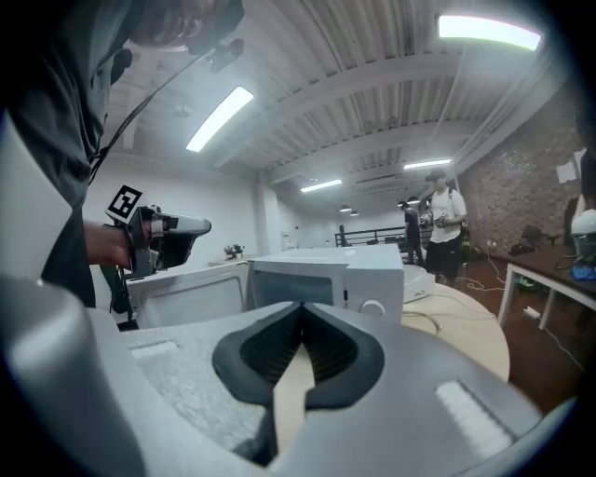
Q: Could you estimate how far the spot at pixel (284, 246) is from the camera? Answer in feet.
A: Somewhere near 13.8 feet.
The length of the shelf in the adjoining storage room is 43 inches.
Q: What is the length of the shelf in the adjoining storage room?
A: 43 inches
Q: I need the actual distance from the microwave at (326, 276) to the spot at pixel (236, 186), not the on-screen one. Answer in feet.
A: Close to 11.4 feet.
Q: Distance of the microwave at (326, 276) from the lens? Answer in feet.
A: Depth: 0.9 feet.
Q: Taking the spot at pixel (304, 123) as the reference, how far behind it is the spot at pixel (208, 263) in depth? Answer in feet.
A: 1.3 feet farther.
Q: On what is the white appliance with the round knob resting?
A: It is resting on a light-coloured table with a rounded edge.
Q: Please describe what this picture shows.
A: A wide-angle view from a gripper shows a white microwave with its door open on a table, a person at the left with a hand-held device bearing a black-and-white marker, and other people in a large room with a brick wall.
